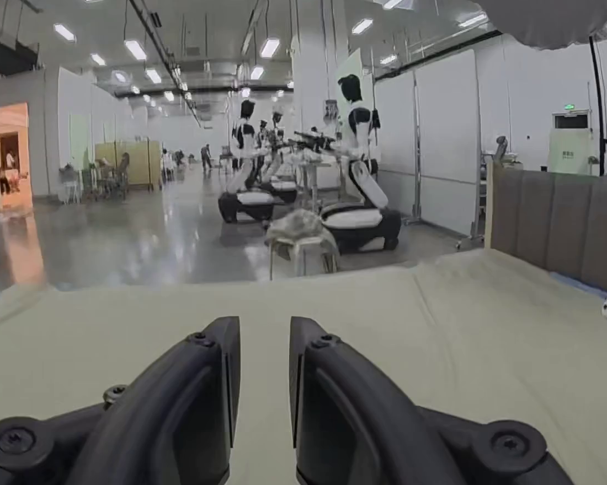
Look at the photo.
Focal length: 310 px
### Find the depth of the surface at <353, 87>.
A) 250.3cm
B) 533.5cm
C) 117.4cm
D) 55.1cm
A

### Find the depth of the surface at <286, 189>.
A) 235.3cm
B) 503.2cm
B

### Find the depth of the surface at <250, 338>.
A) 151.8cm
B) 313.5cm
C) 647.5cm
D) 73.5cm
D

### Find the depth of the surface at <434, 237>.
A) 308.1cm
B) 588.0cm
A

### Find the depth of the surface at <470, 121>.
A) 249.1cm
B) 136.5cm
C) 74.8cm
A

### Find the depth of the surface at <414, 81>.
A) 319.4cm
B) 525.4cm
A

